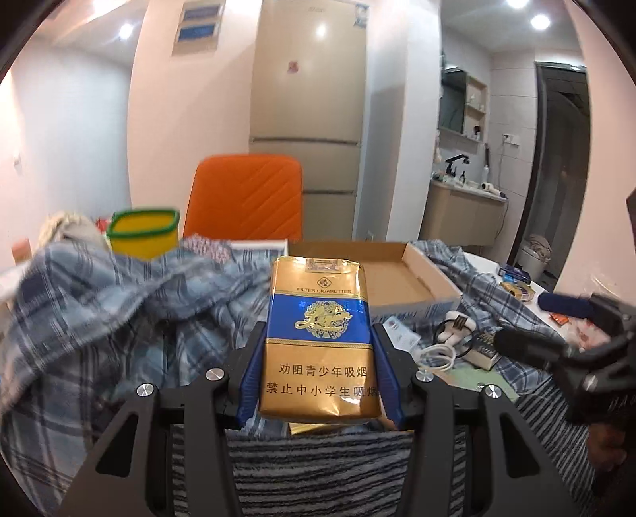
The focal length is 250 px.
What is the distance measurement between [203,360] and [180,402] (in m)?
0.181

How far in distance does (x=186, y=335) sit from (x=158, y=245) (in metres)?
0.188

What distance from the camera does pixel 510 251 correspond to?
1.552 meters

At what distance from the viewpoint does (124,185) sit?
2.230m

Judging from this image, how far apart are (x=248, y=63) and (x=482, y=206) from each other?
1.838 meters

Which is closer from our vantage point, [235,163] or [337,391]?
[337,391]

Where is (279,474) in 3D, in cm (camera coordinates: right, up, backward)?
(-2.3, -12.7, -10.7)

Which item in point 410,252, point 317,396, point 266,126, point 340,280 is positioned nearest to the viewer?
point 317,396

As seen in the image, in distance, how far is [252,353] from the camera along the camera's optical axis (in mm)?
89

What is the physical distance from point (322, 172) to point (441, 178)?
0.756m

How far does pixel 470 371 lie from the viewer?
0.701 feet

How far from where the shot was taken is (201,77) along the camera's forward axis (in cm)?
106.3

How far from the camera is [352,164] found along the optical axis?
1.069m

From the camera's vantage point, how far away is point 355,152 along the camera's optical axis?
41.15 inches

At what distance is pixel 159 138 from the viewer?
1188 mm

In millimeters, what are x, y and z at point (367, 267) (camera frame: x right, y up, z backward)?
(90, -4, -430)

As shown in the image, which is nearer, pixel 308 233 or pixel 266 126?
pixel 266 126

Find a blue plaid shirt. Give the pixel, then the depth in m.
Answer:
(119,310), 0.122 m
